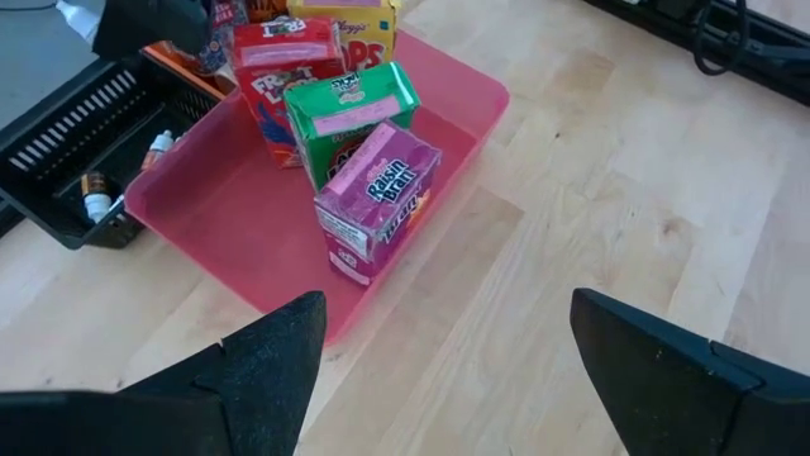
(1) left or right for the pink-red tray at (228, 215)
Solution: Left
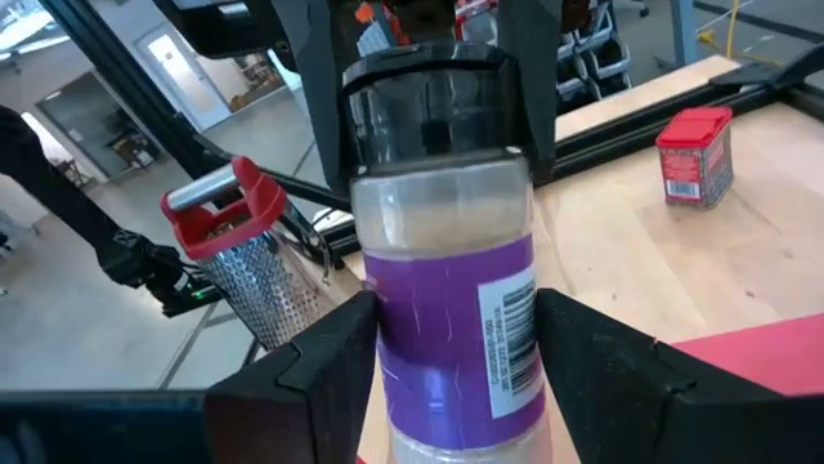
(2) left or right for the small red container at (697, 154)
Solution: Right
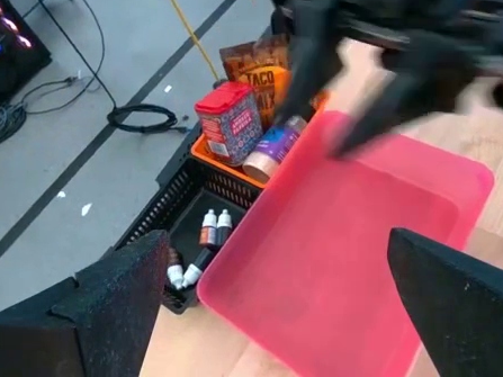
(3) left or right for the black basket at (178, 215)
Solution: Left
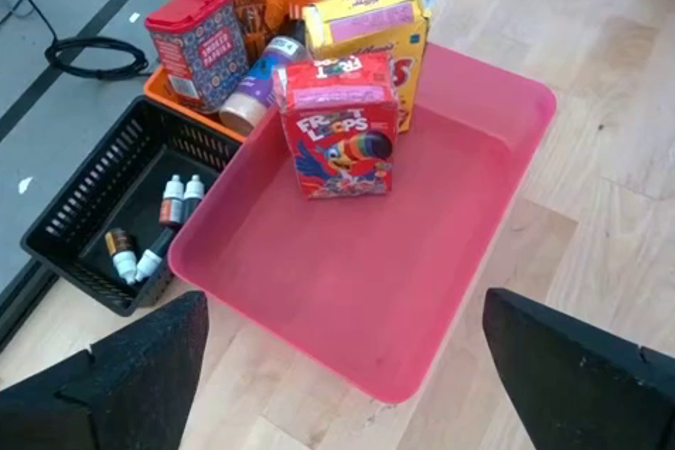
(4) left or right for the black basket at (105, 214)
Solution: Left
